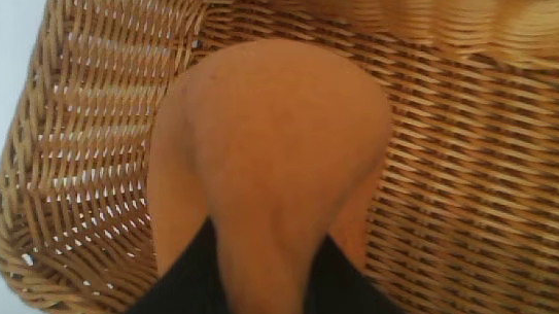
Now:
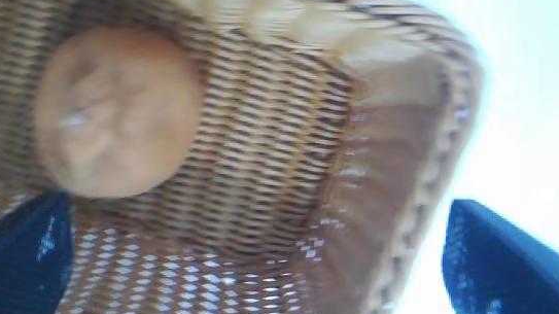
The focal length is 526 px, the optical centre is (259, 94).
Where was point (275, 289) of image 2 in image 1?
out of view
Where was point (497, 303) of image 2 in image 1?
on the gripper
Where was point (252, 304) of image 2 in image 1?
out of view
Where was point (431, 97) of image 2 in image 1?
out of view
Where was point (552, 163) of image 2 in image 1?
out of view
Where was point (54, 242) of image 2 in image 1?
on the gripper
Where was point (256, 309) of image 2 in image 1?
out of view
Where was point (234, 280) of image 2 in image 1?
out of view
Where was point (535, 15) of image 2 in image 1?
out of view
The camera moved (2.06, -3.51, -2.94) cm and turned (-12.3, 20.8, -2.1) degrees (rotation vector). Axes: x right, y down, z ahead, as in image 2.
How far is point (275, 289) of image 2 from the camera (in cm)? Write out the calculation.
Same point in image 1: out of view, so can't triangulate
Depth: about 28.6 cm
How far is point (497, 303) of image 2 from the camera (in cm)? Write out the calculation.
Same point in image 1: it moves with the camera, so can't triangulate
Depth: about 10.0 cm
